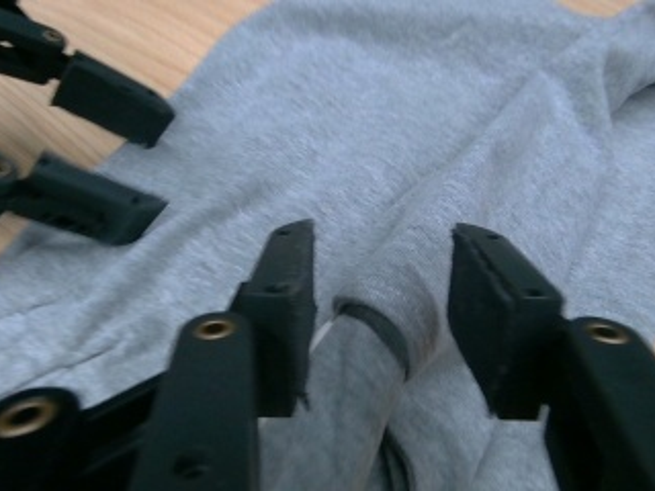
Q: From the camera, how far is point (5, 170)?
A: 12.8 cm.
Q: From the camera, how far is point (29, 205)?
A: 14.0 cm.
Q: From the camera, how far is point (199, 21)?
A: 26.0 cm.
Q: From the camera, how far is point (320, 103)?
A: 21.1 cm.
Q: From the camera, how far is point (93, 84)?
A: 17.0 cm.
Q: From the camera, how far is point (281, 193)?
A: 17.9 cm.
